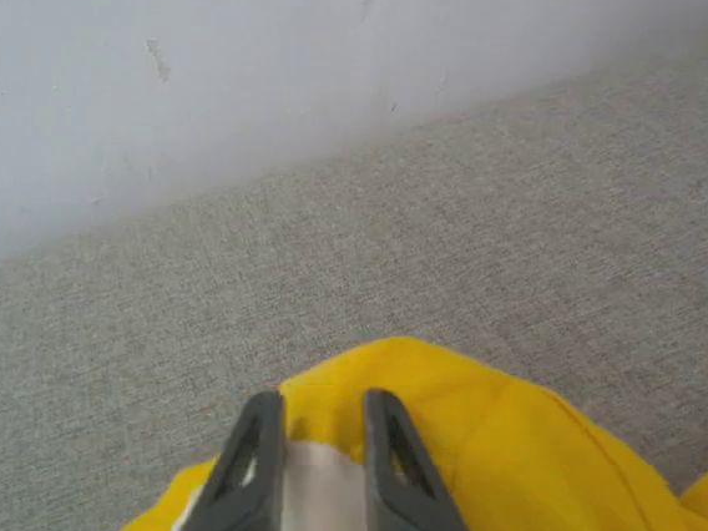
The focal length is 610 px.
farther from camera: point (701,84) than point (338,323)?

Yes.

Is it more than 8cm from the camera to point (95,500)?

Yes.

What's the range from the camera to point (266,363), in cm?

It's 16.5cm away.

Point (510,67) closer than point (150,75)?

No.

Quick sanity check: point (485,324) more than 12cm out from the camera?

Yes.

